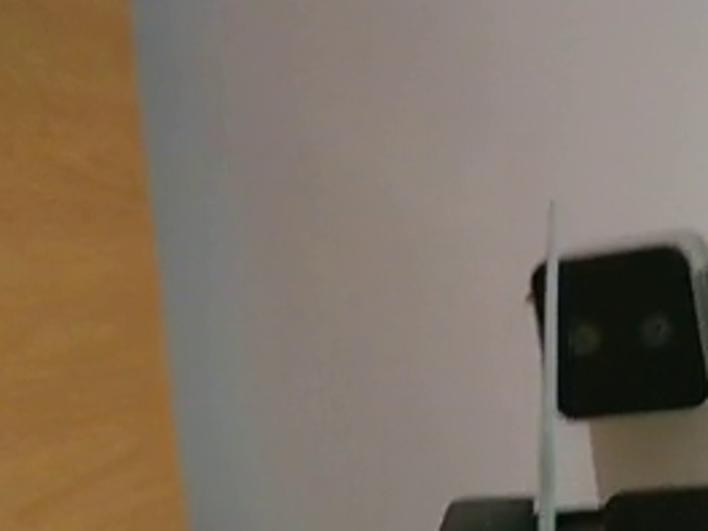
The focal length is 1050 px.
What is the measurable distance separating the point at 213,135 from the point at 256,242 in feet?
0.262

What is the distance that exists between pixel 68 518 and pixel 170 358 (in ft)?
0.583

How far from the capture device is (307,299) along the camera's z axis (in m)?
0.741

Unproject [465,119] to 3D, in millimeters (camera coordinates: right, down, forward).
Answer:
(76, -97, 704)

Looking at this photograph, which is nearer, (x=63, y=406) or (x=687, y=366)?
(x=687, y=366)

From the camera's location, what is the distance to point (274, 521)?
759 mm

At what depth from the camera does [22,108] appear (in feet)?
2.044

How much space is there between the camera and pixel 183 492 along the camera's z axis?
0.733 m

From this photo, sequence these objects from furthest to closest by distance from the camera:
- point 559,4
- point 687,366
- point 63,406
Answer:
point 559,4
point 63,406
point 687,366

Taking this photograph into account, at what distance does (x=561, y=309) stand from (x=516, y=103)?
45.9 centimetres

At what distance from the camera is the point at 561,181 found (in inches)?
26.95

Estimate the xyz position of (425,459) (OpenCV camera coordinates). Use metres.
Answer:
(0.050, 0.134, 0.721)

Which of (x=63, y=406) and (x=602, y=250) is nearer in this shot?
(x=602, y=250)

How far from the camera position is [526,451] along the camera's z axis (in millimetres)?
697

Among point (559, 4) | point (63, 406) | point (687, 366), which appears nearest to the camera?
point (687, 366)

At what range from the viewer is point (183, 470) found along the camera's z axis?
0.776 metres

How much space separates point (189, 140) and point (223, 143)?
2.5 cm

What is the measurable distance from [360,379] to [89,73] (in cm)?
26.0

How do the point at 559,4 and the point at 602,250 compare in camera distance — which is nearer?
the point at 602,250

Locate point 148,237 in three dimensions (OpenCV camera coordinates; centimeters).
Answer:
(-13.2, -1.8, 73.3)

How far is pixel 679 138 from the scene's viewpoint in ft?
2.160

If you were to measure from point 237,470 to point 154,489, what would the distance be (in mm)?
78

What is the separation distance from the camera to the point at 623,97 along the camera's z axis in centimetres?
67.0
